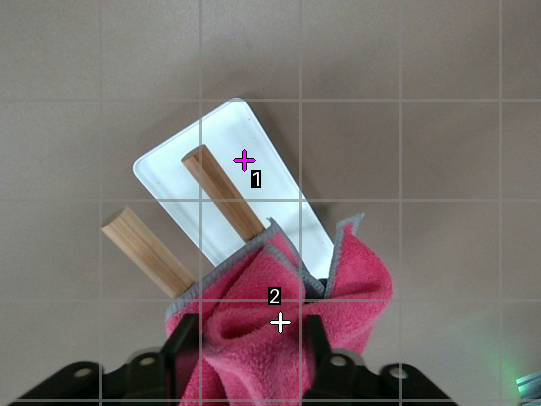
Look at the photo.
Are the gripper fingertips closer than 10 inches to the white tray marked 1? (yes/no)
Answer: yes
